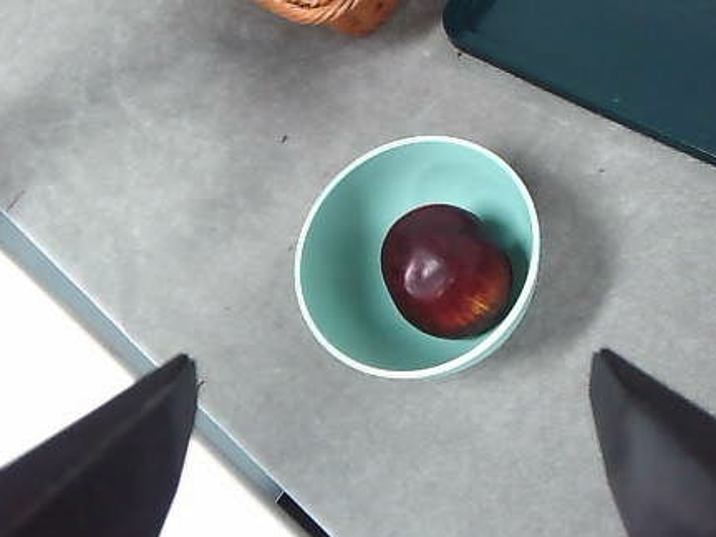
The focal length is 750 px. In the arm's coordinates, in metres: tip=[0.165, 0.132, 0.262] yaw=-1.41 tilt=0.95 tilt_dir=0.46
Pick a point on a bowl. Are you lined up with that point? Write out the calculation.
Bowl: pixel (352, 315)
Where the gripper would land, going straight down: (605, 534)
Gap right in the image ≈ -0.108 m
Gap up in the image ≈ 0.102 m
Image right, in the arm's axes = (cos(yaw), sin(yaw)) = (cos(-1.41), sin(-1.41)) = (0.160, -0.987)
Image up, in the arm's axes = (-sin(yaw), cos(yaw)) = (0.987, 0.160)
Move = gap right · image right + gap up · image up = -0.108 · (0.160, -0.987) + 0.102 · (0.987, 0.160) = (0.083, 0.123) m
Goal = tip + move = (0.165, 0.132) + (0.083, 0.123) = (0.248, 0.255) m
Length of the move = √(0.083² + 0.123²) = 0.148 m
Lined up (within 0.02 m)? 0.148 ≥ 0.02, so no
